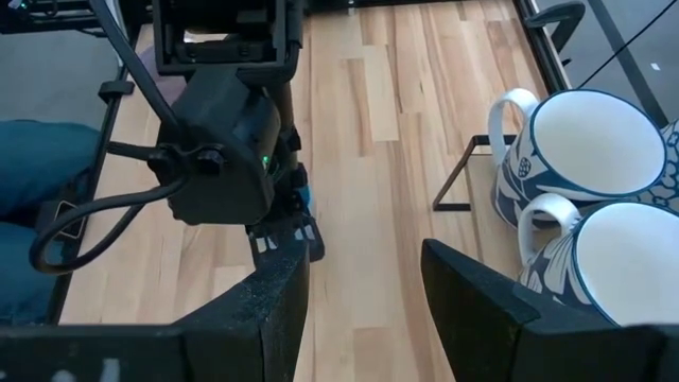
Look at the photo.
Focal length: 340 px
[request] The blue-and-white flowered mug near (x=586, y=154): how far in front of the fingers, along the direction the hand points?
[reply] 5.0 in.
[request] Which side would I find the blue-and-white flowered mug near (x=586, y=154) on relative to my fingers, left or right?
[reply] Easy: right.
